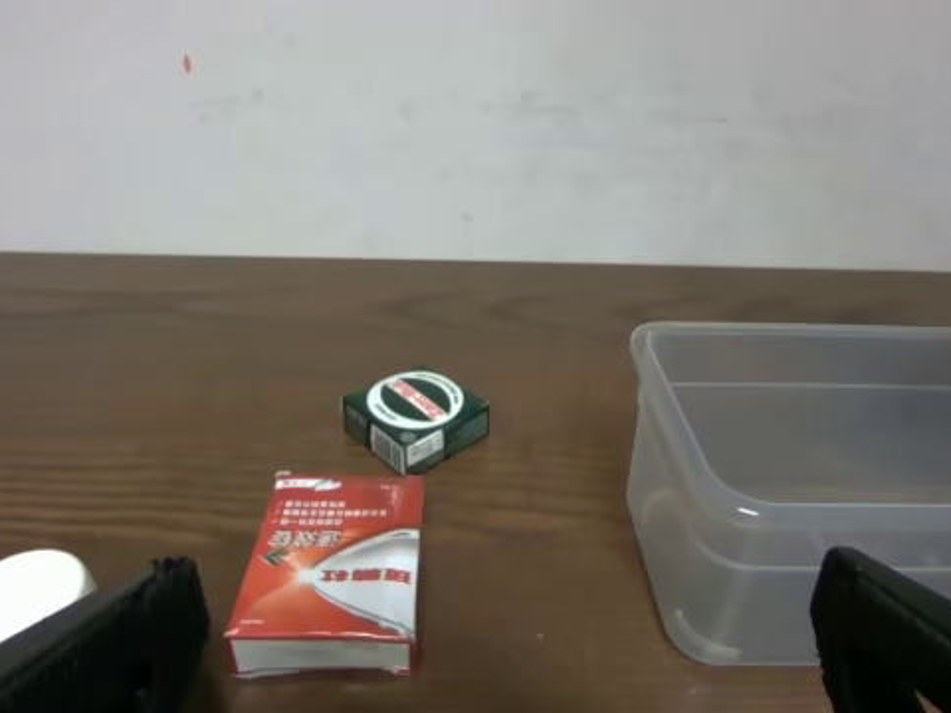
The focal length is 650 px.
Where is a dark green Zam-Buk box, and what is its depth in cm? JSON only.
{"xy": [417, 416], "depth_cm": 36.3}
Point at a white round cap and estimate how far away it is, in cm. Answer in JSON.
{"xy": [38, 581], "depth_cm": 16.5}
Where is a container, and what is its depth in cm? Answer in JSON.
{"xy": [910, 444], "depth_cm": 34.8}
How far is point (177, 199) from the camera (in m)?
0.577
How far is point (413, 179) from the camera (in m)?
0.577
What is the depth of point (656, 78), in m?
0.545
